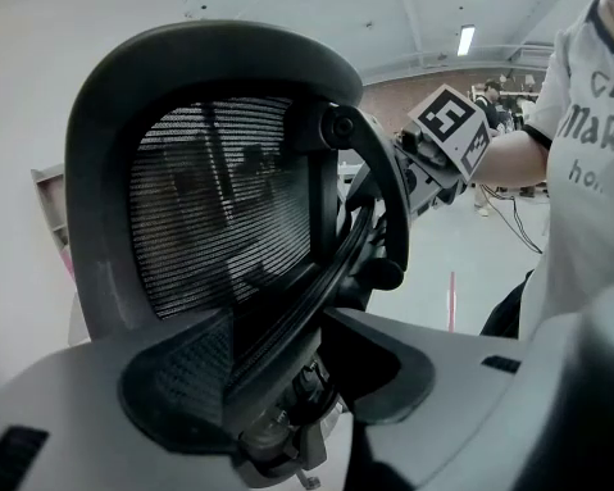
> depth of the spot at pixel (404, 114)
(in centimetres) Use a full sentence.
Seen from the camera, the spot at pixel (404, 114) lies at a depth of 420 centimetres.
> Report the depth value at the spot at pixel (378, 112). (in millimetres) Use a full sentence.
The spot at pixel (378, 112) appears at a camera distance of 4491 millimetres.
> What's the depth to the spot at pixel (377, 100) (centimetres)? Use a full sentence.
The spot at pixel (377, 100) sits 433 centimetres from the camera.
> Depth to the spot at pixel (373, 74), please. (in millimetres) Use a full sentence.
The camera is separated from the spot at pixel (373, 74) by 3819 millimetres.
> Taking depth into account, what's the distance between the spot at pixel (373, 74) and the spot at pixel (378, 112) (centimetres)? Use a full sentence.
The real-world distance between the spot at pixel (373, 74) and the spot at pixel (378, 112) is approximately 102 centimetres.
